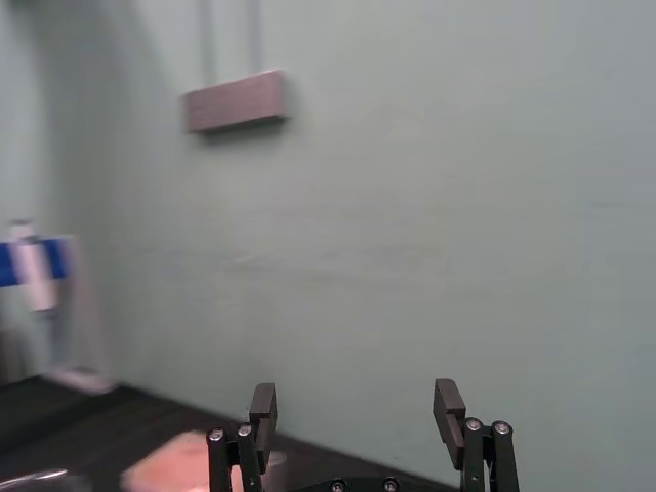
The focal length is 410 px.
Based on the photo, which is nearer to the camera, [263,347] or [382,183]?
[382,183]

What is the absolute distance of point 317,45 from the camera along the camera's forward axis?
0.772m

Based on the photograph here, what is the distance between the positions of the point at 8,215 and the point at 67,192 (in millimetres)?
413

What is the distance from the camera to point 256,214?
895 mm

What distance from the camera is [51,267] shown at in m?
0.672

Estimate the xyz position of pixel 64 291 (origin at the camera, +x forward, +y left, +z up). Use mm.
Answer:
(718, 481, -70)

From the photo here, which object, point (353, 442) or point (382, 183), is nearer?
point (382, 183)

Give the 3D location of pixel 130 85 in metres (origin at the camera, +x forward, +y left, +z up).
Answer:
(1.045, 0.526, 0.436)

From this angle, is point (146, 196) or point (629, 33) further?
point (146, 196)

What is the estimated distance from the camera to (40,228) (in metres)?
1.364

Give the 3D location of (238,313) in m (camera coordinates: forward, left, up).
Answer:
(0.961, 0.223, -0.144)

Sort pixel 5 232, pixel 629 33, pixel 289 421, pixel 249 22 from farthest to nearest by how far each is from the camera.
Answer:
pixel 5 232
pixel 289 421
pixel 249 22
pixel 629 33

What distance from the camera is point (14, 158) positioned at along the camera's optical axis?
54.78 inches

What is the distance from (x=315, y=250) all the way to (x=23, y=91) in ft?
3.947

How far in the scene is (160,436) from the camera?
1.827ft

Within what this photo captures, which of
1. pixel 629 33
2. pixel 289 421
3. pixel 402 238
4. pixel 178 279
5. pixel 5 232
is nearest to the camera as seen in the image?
pixel 629 33

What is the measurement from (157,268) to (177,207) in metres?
0.189

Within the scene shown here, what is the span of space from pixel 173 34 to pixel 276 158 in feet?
1.384

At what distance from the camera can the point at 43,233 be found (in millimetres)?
1357

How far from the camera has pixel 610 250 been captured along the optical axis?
57.9cm

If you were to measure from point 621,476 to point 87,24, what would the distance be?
1552mm

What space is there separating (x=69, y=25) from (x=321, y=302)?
3.567 ft

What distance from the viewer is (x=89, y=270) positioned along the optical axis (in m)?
1.249
